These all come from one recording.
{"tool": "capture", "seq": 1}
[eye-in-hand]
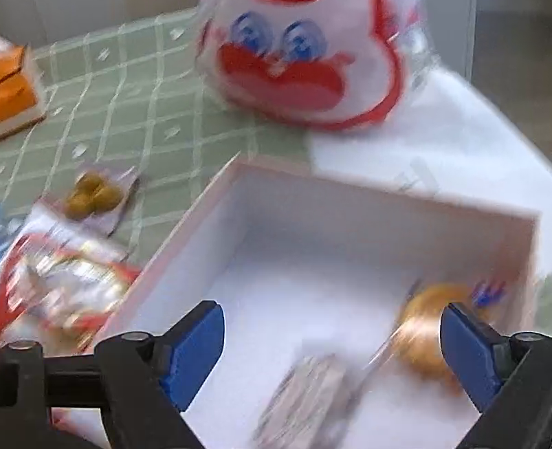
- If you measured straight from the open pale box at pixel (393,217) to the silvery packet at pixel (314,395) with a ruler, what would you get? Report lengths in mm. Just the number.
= 117
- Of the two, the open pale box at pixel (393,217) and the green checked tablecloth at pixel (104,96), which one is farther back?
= green checked tablecloth
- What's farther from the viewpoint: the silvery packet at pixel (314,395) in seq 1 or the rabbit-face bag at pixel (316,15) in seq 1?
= rabbit-face bag
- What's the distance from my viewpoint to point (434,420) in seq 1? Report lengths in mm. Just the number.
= 256
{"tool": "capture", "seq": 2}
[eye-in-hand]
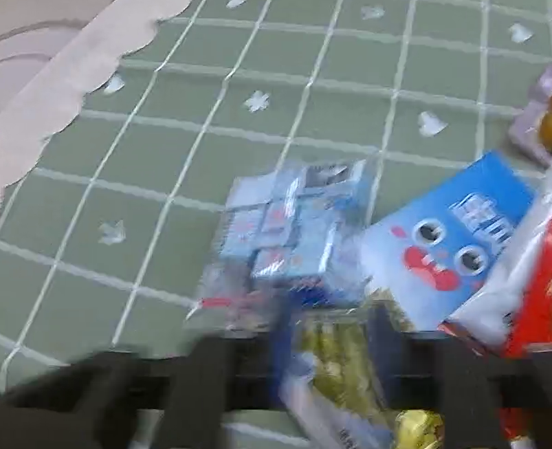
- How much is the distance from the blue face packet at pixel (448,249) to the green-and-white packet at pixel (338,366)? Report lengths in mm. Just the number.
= 68
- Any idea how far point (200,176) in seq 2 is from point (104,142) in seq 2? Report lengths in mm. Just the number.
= 70
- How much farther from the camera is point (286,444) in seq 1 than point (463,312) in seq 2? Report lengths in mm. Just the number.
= 77
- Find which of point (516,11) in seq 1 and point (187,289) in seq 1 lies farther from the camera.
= point (516,11) in seq 1
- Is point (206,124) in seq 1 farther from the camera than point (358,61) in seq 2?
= yes
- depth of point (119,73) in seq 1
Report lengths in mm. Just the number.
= 600
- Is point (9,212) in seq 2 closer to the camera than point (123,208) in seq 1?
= yes
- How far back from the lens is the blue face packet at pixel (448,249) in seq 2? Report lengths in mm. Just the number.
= 209
